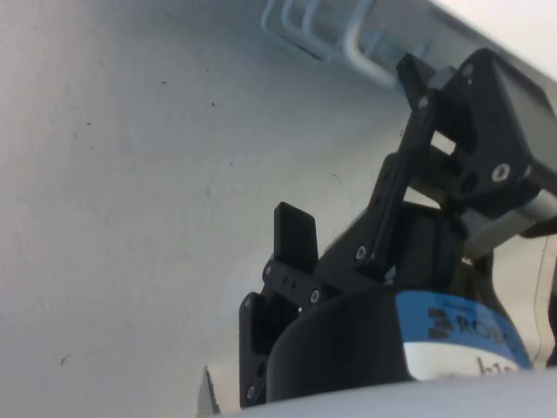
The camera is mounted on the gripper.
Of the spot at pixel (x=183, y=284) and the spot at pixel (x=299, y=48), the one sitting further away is the spot at pixel (x=183, y=284).
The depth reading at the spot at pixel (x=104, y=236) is 52.9 cm.
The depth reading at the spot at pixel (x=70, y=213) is 51.5 cm.
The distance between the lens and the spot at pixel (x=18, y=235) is 51.6 cm.
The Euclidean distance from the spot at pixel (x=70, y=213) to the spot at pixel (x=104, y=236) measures 3.8 cm.
